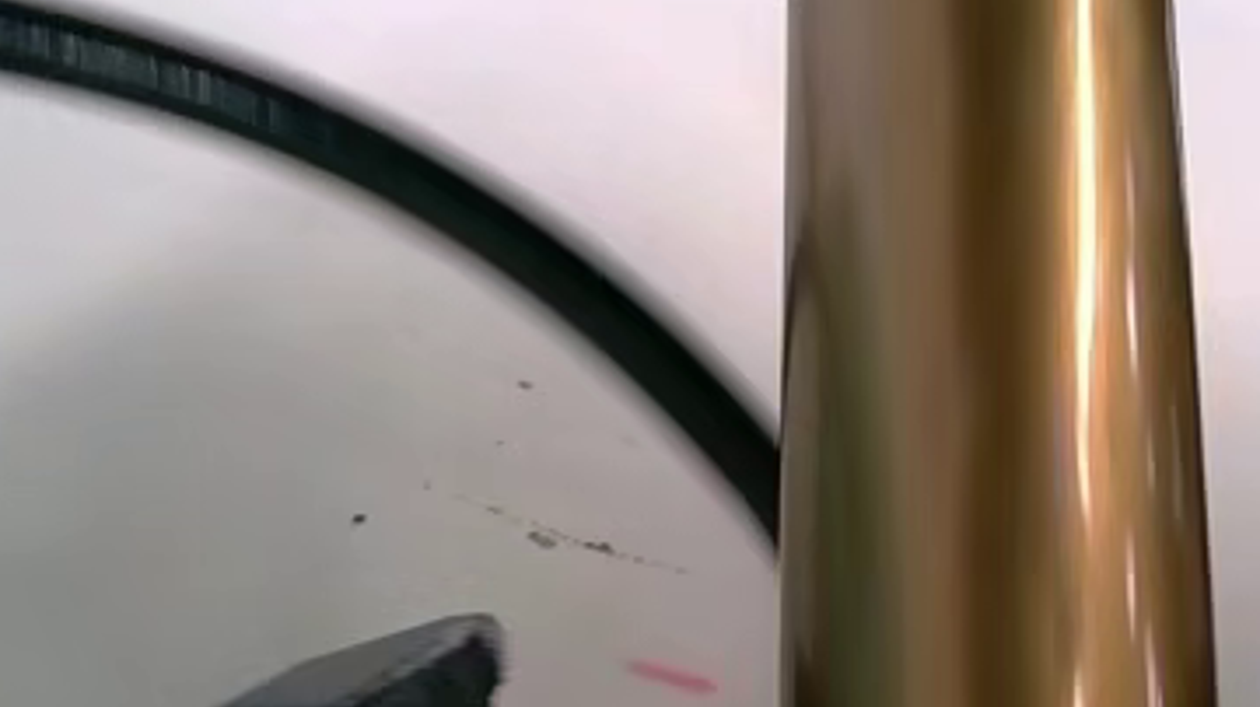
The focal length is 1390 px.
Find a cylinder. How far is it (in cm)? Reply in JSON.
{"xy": [999, 551], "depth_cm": 8.2}
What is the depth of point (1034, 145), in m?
0.09
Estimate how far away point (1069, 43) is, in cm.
9.0
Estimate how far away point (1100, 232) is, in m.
0.09
